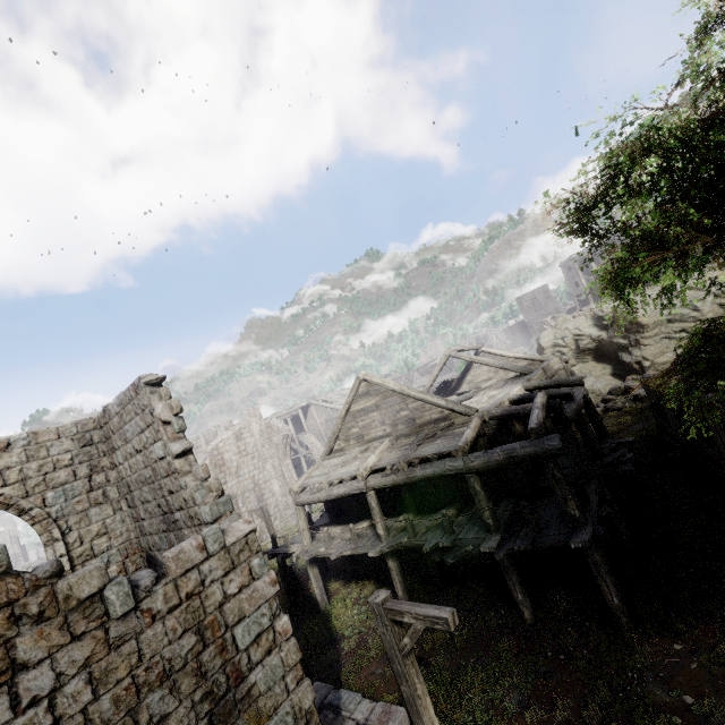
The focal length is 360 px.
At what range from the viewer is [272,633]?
6816 mm

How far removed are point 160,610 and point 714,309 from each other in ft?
109

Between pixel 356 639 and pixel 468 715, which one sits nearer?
pixel 468 715

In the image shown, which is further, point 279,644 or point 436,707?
point 436,707

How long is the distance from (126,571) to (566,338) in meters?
34.2

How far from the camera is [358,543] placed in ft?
46.6

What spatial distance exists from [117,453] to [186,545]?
219 inches

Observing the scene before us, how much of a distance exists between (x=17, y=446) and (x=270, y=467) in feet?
82.8

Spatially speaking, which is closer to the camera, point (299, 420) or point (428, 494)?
point (428, 494)

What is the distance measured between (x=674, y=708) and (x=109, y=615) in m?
10.2

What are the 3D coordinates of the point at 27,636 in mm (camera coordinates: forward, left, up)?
(4672, 4314, -3526)

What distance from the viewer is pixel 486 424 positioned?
1315cm

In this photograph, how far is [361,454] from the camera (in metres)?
16.0

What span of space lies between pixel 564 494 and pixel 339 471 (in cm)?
870

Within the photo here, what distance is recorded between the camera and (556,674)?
8633 millimetres

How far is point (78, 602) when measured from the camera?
16.6 ft

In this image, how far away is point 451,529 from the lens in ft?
38.7

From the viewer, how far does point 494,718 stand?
8.05 metres

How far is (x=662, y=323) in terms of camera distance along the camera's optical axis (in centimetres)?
2577

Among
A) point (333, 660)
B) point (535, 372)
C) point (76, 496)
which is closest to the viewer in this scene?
point (76, 496)

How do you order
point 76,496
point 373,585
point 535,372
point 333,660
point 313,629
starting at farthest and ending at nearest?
point 535,372 > point 373,585 > point 313,629 > point 333,660 > point 76,496

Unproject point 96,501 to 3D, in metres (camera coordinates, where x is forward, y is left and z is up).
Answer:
(10.07, 7.38, -3.86)

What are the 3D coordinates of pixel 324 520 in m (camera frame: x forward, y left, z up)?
(18.81, 1.97, -8.20)
